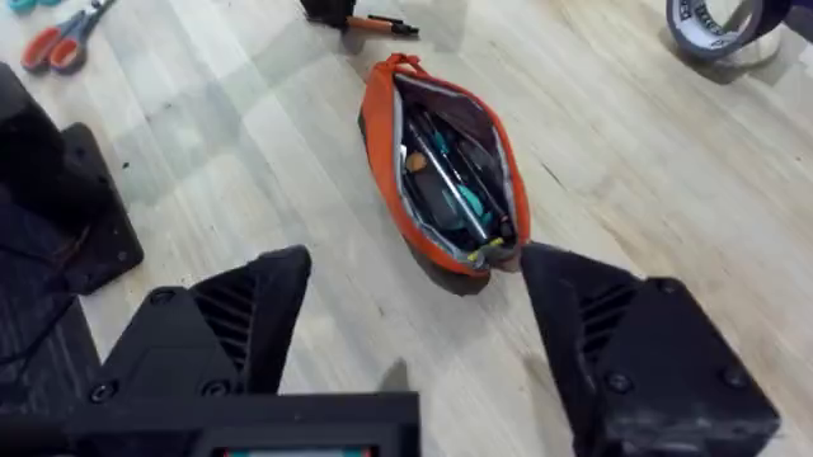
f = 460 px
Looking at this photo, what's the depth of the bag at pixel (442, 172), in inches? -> The depth is 16.5 inches.
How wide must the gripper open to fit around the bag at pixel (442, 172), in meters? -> Roughly 0.112 meters.
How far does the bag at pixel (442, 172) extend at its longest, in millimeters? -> around 217 millimeters
